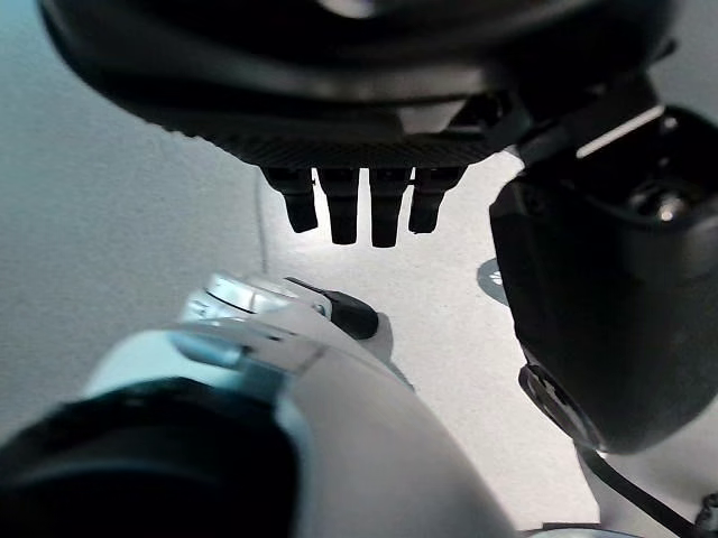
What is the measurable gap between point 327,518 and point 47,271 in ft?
2.120

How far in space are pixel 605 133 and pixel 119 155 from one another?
67.1 centimetres

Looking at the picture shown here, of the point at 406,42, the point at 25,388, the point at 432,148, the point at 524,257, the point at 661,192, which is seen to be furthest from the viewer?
the point at 25,388

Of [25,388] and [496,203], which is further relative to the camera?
[25,388]

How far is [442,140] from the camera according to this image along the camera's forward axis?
0.231 ft

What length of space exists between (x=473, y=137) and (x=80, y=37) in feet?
0.224

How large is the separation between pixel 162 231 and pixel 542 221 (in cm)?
58.2

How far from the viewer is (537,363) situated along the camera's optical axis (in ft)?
0.680

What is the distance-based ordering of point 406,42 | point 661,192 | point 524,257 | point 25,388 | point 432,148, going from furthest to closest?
point 25,388, point 524,257, point 661,192, point 432,148, point 406,42

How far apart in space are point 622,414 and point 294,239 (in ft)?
1.600

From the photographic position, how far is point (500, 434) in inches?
23.42

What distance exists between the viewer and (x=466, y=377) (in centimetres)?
59.1

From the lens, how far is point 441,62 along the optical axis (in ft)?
0.170

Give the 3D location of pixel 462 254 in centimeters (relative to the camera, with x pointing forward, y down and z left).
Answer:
(59.9, -4.7, -15.3)

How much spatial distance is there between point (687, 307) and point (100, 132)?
74.6 centimetres

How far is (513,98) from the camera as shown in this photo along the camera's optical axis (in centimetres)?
7.0

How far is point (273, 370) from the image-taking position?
188 millimetres

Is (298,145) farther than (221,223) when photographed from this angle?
No

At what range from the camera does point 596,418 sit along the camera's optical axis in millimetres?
194

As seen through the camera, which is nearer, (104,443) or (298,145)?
(298,145)

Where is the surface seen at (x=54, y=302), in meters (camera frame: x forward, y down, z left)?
(0.531, 0.033, 0.506)

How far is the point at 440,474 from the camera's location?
0.611 ft

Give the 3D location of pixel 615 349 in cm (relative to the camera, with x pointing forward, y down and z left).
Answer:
(16.0, 3.2, -11.3)
